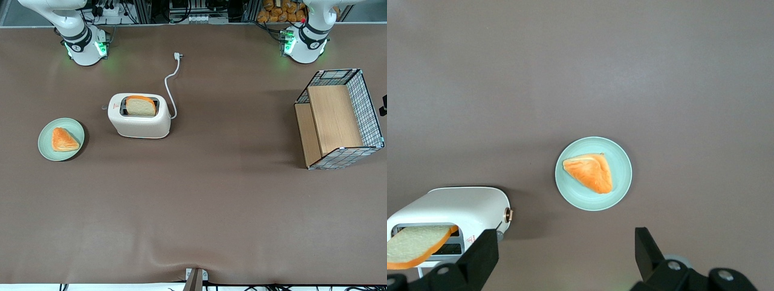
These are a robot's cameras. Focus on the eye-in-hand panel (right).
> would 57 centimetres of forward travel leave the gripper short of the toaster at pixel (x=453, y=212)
No.
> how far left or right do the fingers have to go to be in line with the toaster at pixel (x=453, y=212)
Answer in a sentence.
With respect to the gripper tips, the lateral displacement of the toaster at pixel (x=453, y=212) is 0.26 metres left.
